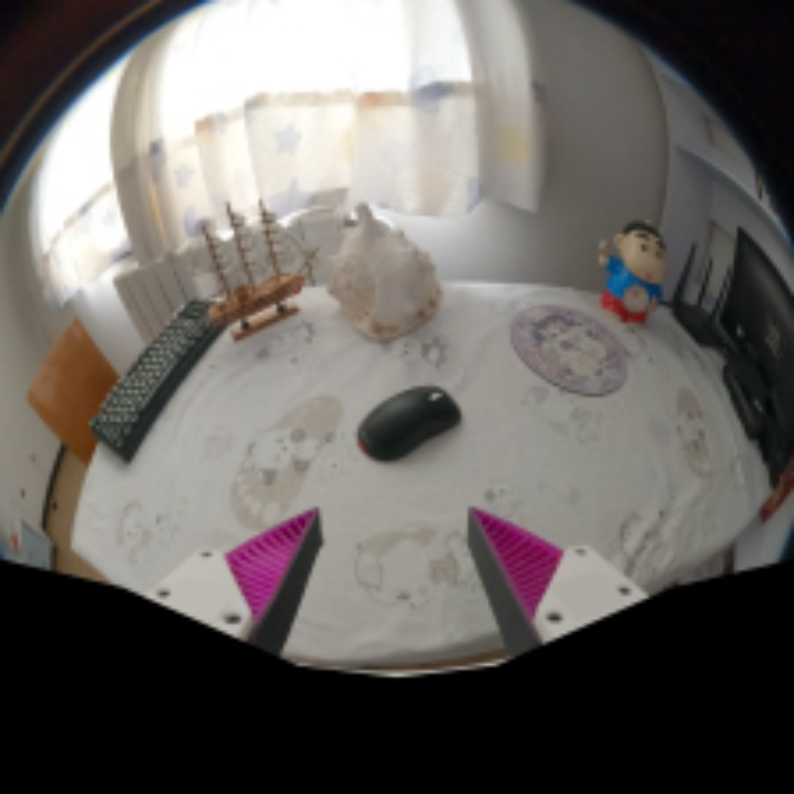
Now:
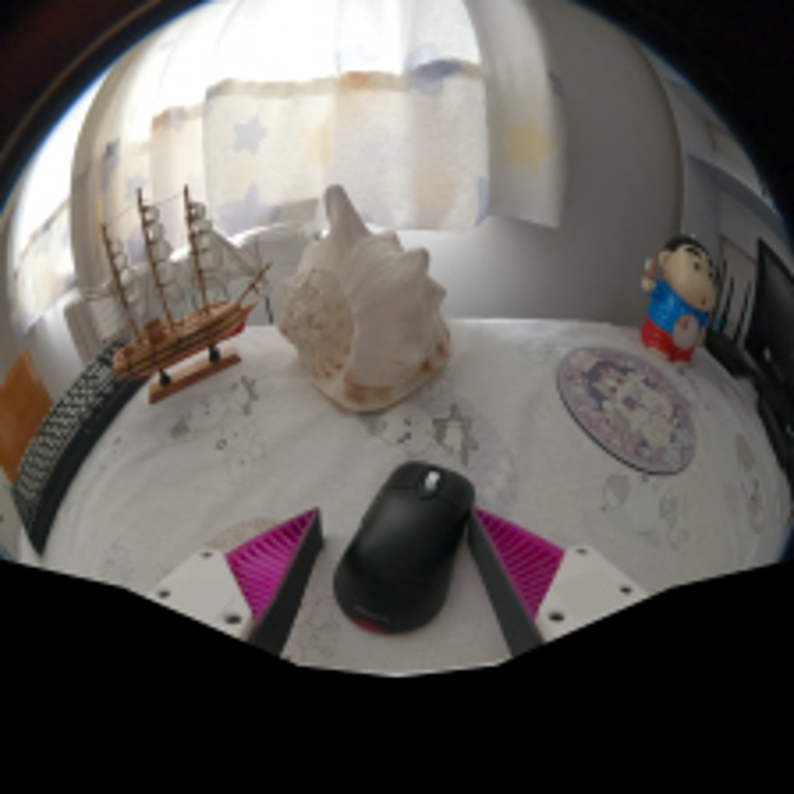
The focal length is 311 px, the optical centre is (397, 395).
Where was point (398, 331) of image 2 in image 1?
[402, 293]
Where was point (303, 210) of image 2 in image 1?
[335, 197]
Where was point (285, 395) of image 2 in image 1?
[333, 331]
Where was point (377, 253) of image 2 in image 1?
[390, 247]
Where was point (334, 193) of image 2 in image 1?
[362, 208]
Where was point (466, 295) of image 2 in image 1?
[461, 262]
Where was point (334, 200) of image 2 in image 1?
[362, 213]
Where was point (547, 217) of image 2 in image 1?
[528, 203]
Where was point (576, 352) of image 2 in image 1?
[532, 308]
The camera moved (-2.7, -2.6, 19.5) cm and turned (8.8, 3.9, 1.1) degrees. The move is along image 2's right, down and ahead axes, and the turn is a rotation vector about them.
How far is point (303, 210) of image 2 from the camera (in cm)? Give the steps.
Same point in image 1: (335, 197)
Lens distortion: too large to triangulate
Depth ≈ 50.2 cm
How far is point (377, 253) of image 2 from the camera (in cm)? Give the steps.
Same point in image 1: (390, 247)
Lens distortion: too large to triangulate
Depth ≈ 24.3 cm
